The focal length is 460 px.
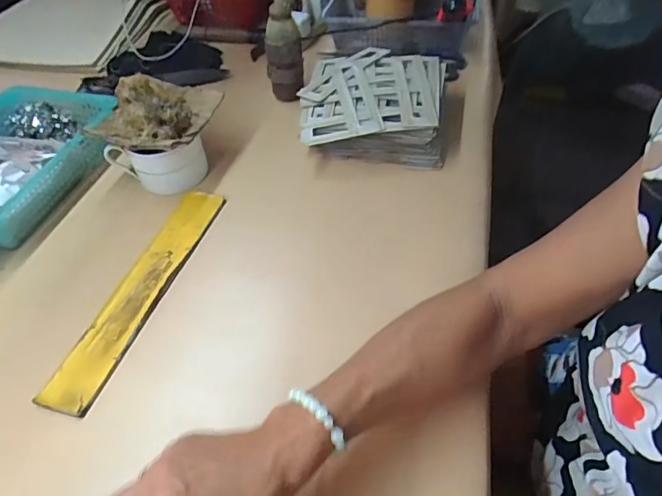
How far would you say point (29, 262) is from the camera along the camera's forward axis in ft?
1.63

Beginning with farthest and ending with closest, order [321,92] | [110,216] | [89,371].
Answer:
[321,92]
[110,216]
[89,371]

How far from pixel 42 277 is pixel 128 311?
0.12 meters

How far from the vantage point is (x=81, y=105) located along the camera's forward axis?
0.61 metres

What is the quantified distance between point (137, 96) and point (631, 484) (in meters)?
0.52

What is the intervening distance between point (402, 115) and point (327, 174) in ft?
0.37

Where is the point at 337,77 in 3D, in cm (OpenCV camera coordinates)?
(0.9, -22.4, 61.0)

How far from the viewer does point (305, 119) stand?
0.57 m

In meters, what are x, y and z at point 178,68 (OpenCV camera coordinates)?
(-0.250, -0.293, 0.758)

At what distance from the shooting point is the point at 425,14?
70.8 cm

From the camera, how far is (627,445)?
0.27 metres

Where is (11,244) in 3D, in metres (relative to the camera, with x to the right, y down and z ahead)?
(-0.347, -0.004, 0.503)

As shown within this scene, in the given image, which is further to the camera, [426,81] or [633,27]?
[633,27]

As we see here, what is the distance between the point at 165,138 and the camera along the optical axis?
50.0 cm

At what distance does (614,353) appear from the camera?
10.57 inches

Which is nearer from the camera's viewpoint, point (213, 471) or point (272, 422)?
point (213, 471)

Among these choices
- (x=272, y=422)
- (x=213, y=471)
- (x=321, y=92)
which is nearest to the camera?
(x=213, y=471)

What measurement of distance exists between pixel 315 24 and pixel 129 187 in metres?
0.43

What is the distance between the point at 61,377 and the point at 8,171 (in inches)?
10.86

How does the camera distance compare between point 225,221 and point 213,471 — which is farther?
point 225,221

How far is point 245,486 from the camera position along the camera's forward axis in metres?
0.27

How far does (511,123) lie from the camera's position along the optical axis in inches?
36.14

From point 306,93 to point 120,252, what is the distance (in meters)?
0.30
